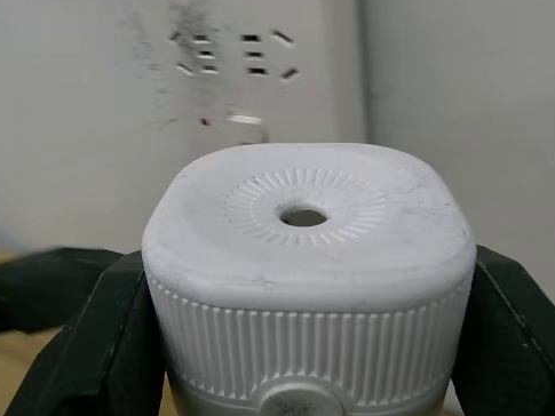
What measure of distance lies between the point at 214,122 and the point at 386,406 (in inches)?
6.44

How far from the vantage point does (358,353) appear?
0.07m

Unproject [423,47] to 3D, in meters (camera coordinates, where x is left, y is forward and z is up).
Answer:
(-0.054, 0.167, 0.060)

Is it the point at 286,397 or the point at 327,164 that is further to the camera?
the point at 327,164

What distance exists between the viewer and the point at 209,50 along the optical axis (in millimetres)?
184

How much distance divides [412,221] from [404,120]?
122 millimetres

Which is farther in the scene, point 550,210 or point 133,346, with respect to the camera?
point 550,210

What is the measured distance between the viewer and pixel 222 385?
0.07 meters

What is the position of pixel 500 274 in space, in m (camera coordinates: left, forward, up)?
(-0.038, 0.077, -0.011)

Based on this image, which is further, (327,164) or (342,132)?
(342,132)

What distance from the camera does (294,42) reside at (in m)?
0.16

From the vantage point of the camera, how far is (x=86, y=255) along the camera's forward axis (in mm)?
134

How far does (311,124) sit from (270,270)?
12.4 centimetres

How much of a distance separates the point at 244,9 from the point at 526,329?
143mm

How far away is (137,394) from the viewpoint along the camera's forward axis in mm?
68

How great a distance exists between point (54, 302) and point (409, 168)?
108 millimetres

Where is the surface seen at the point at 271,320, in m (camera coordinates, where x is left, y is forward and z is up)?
(0.001, 0.063, -0.016)

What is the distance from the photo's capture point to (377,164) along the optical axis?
9.8 centimetres

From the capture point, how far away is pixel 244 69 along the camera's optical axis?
18.1 cm

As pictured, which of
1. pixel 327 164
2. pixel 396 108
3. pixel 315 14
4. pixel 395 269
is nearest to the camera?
pixel 395 269

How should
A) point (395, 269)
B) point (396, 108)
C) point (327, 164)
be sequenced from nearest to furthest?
point (395, 269)
point (327, 164)
point (396, 108)

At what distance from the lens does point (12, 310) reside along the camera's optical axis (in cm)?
13.2

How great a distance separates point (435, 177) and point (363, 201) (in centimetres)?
1.8
